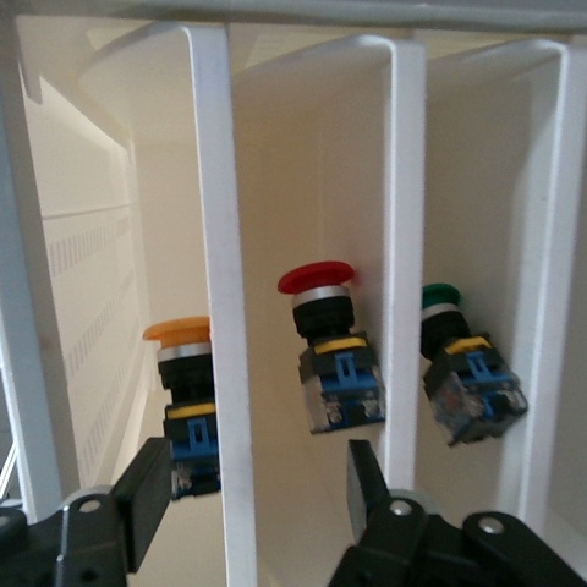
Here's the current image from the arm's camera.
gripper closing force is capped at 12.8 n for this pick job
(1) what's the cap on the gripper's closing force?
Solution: the closing force is capped at 12.8 n.
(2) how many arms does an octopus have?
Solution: eight arms
(3) How far does the spot @ column 329, row 349 sit to either side of the jaws? Tell me briefly.
Solution: From here, 29 mm right.
(4) The button @ column 185, row 399: left or right of the hand? Tell me briefly.
Solution: The answer is left.
(5) How much farther forward along the tool axis is the button @ column 185, row 399 than the fingertips? Tell me briefly.
Solution: 49 mm forward.
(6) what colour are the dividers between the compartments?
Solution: the dividers are white.
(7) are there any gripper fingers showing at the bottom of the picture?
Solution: yes, two black ones
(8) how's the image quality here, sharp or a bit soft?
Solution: a bit soft and grainy
